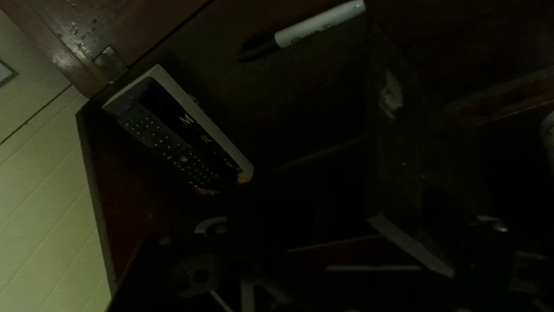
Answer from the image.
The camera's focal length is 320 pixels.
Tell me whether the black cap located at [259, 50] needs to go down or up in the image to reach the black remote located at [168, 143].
Down
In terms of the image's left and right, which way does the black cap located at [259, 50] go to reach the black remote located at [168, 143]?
Left
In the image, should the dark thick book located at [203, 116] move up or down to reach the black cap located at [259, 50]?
Up
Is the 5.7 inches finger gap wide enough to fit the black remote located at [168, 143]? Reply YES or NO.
YES
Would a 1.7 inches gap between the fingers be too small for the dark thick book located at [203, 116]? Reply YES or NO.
YES
